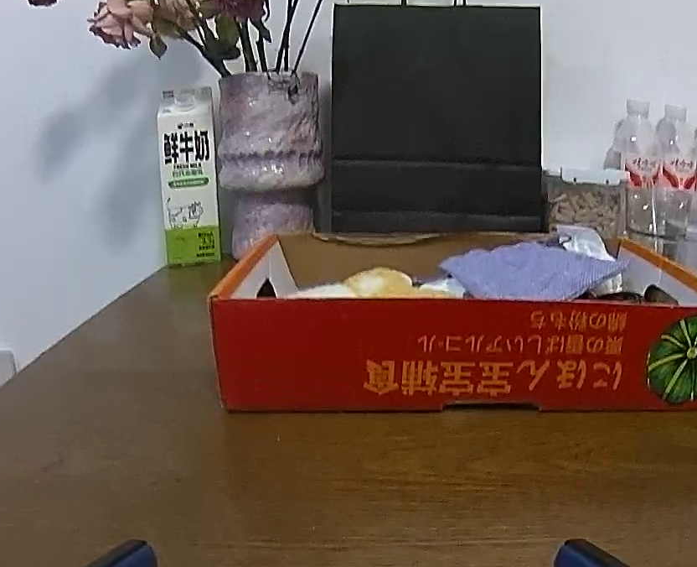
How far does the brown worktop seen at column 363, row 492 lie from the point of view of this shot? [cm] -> Around 28.3 cm.
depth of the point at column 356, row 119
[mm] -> About 740 mm.
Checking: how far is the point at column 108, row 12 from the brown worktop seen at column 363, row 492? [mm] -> approx 582 mm
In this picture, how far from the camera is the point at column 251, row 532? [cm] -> Around 25.4 cm.
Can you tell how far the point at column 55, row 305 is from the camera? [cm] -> 94.4 cm, roughly.
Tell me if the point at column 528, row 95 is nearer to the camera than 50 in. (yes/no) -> Yes.
